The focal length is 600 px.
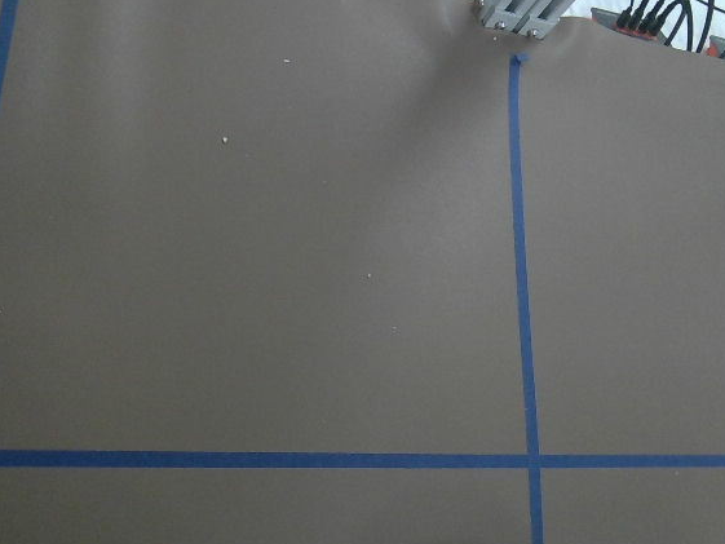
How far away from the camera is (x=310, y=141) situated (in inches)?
18.36

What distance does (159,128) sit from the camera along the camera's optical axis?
17.16 inches

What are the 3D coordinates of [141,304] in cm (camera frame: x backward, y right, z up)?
(-40.2, -14.8, -2.2)

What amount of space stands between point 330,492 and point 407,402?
84mm

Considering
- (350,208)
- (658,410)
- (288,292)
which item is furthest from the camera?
(658,410)

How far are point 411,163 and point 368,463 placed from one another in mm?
235

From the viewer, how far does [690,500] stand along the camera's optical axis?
48.1cm

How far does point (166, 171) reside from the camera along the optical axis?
0.429m

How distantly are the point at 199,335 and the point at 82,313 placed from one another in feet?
0.247

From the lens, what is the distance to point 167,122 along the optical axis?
17.27 inches

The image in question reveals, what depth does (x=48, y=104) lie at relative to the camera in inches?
16.47

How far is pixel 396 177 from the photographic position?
479 mm

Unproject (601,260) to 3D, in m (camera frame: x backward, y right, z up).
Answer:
(-0.514, 0.206, 0.010)

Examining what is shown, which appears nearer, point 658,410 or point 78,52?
point 78,52

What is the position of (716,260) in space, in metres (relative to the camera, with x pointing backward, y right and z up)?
(-0.549, 0.327, 0.011)

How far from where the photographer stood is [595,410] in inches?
18.78

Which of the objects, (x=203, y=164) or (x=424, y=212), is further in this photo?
(x=424, y=212)

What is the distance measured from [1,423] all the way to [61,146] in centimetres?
18.5

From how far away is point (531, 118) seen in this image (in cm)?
53.0

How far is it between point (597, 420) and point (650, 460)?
5.7 centimetres

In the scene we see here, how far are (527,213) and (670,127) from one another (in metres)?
0.192

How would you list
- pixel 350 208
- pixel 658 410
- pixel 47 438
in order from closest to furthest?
1. pixel 47 438
2. pixel 350 208
3. pixel 658 410

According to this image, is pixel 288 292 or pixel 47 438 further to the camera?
pixel 288 292
